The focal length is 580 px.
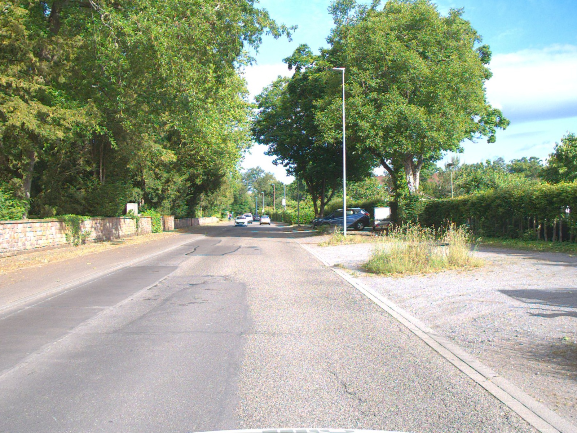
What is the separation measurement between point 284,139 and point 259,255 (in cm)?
2603

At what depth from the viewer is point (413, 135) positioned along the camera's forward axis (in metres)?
31.7

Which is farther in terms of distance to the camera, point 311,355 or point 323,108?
point 323,108

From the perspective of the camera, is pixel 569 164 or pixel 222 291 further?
pixel 569 164

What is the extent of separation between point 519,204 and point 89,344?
19934 mm

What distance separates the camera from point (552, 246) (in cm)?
1914

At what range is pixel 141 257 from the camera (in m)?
19.7

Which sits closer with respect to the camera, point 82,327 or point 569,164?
point 82,327

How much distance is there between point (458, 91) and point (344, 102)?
588 centimetres

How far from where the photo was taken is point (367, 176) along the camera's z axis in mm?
57403

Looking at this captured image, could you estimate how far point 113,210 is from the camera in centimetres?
3433

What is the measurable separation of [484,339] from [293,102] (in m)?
41.8

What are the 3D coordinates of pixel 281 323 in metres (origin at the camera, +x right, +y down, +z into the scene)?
(-0.10, 1.42, 8.16)

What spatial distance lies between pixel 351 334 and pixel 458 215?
78.7ft

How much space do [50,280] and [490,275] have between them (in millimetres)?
9688

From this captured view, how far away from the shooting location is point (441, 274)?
43.3 ft

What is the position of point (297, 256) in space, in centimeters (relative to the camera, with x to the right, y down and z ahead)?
(33, 136, 2079)

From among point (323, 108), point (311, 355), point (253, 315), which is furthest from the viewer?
point (323, 108)

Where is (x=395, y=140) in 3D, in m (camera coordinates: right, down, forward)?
(6.05, -4.11, 32.96)

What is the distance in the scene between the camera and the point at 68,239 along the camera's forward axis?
2647 cm

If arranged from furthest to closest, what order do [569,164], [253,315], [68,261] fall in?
[569,164]
[68,261]
[253,315]

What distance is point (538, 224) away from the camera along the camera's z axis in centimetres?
2219

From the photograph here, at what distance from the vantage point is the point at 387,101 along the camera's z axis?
3091 cm
